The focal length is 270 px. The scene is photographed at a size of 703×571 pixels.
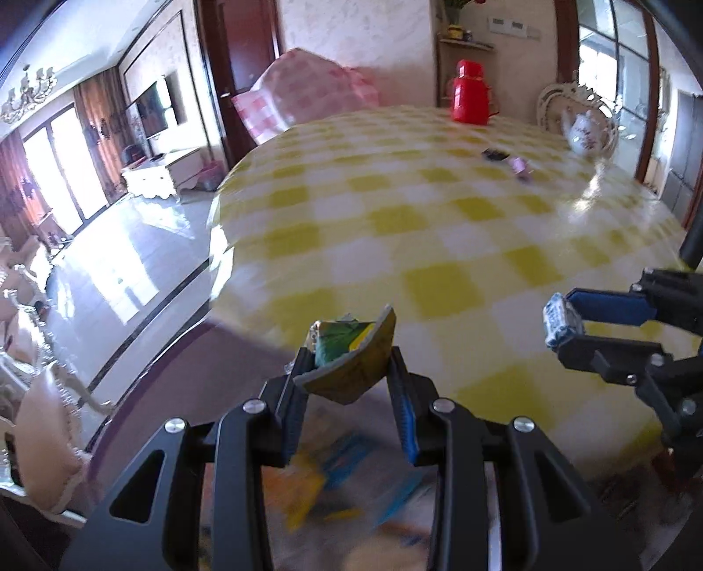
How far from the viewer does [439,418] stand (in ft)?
0.23

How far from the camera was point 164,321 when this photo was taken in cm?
128.7

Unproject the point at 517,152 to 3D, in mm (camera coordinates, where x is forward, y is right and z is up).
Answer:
(505, 407, 333)

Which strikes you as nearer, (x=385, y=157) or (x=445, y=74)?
(x=385, y=157)

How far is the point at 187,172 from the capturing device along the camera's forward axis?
2.37 meters

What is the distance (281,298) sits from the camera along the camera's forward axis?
224 millimetres

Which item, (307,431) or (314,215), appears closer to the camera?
(307,431)

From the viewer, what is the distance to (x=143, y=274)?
1636 millimetres

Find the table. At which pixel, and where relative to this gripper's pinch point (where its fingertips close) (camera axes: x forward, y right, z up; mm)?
(395, 228), offset (150, 48, 99)

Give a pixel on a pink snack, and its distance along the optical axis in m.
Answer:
[520, 169], 0.374 m

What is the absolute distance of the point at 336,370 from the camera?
0.09m

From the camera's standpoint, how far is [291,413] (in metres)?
0.08

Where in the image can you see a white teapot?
(586,131)

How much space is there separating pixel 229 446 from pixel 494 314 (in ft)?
0.65

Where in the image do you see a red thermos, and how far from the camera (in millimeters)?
(470, 99), 659 millimeters

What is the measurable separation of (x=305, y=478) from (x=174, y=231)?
2516 mm

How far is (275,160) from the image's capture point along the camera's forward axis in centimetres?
50.1

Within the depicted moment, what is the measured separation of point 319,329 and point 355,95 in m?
1.50

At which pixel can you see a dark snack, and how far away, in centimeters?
[494,153], 43.7 centimeters

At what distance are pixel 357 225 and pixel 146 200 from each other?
13.294ft

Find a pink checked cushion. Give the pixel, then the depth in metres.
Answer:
[307,94], 1.051 metres

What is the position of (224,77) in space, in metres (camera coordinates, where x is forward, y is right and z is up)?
(1.675, -1.129, 1.896)

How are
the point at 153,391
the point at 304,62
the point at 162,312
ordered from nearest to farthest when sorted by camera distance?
the point at 153,391, the point at 304,62, the point at 162,312
